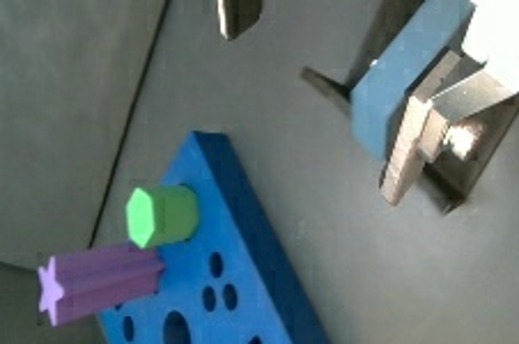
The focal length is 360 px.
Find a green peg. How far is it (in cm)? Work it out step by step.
Location: (157, 214)
Endpoints: (127, 216), (198, 216)
Apparent size = 198 - 127 = 71 px
True size ≈ 6.3 cm
Depth = focal length × true size / apparent size = 360 × 6.3 / 71 = 31.9 cm
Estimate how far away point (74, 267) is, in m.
0.311
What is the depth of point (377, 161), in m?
0.303
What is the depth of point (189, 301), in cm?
35.4
